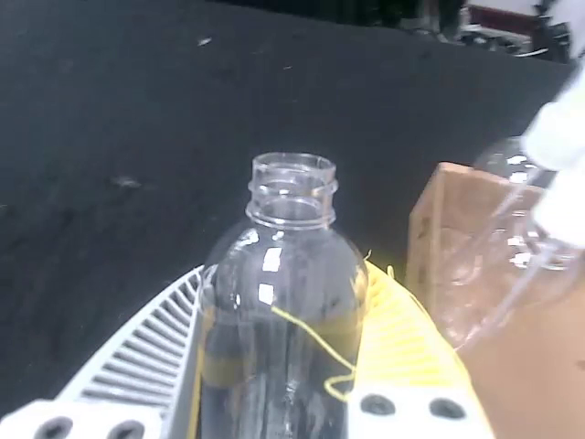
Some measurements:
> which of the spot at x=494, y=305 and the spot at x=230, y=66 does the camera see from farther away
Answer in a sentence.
The spot at x=230, y=66, it's more distant.
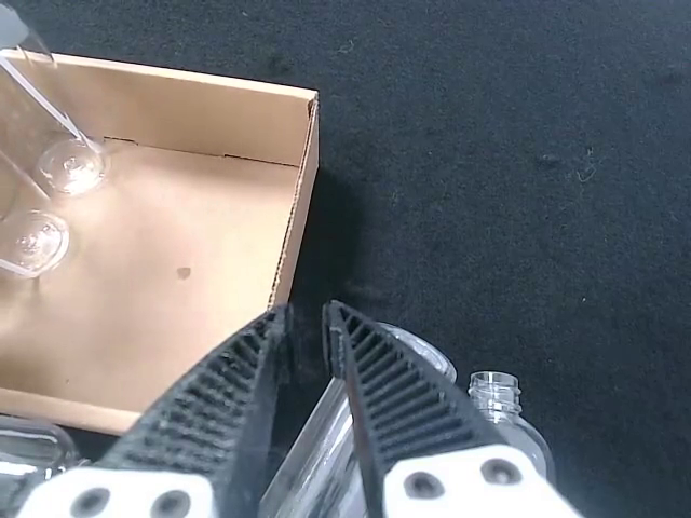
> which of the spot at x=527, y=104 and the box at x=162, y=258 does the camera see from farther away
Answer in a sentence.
The spot at x=527, y=104, it's more distant.
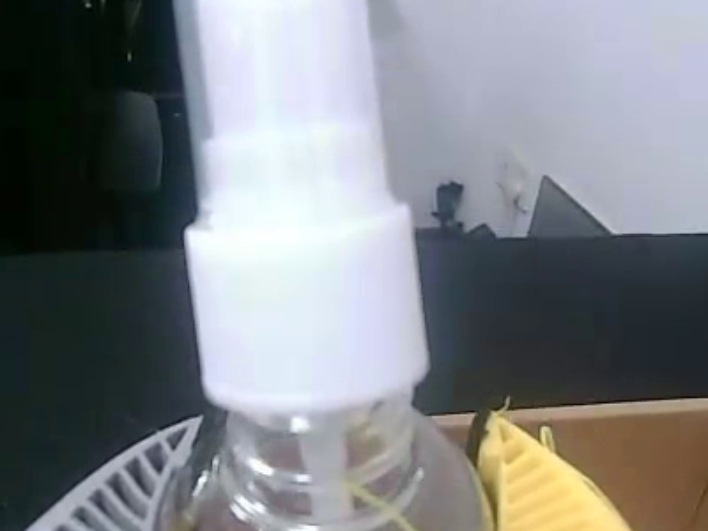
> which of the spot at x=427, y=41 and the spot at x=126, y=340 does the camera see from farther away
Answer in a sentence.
The spot at x=427, y=41, it's more distant.
